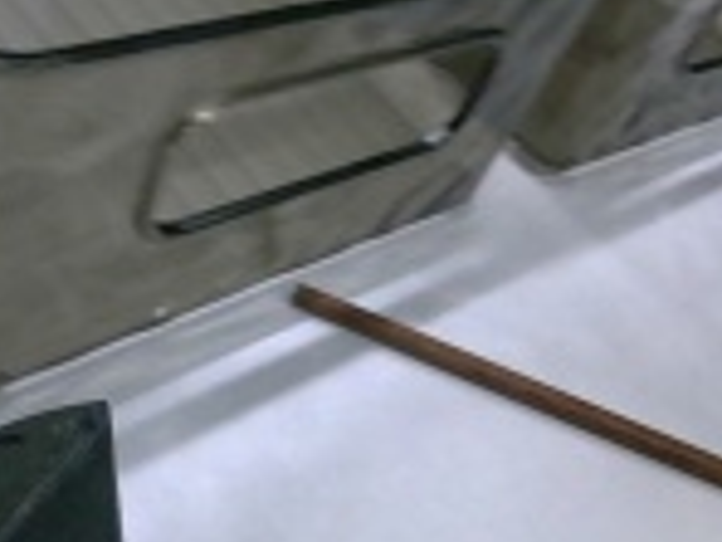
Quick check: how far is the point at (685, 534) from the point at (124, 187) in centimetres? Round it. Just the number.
14
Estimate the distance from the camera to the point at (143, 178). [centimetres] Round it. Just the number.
17
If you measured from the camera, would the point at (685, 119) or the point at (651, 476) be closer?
point at (651, 476)
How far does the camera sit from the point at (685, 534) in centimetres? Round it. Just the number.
23
